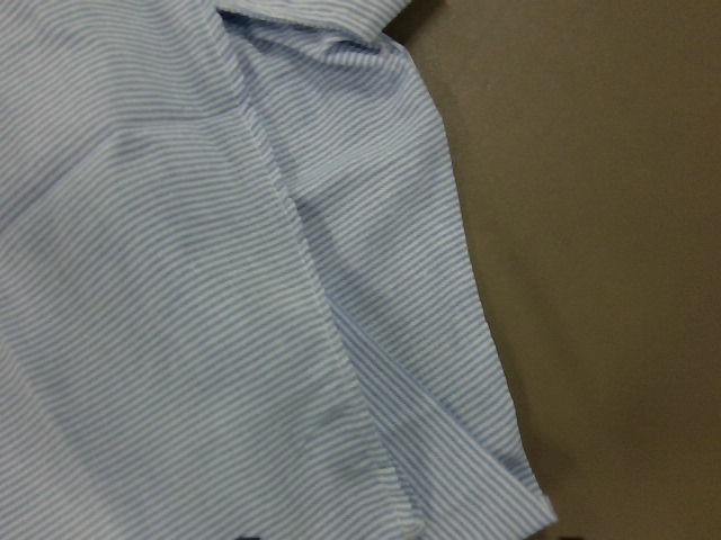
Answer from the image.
- Estimate the distance from the camera to the surface at [70, 522].
- 166 millimetres
- Let me check the distance from the surface at [671, 458] to the surface at [343, 343].
- 118 millimetres
- Estimate how far from the lens the surface at [606, 39] is.
- 199 millimetres
- How far is the surface at [343, 343] from me, looking through this camera?
- 182 millimetres
- What's the distance from my viewpoint to the surface at [15, 16]?
- 177 millimetres
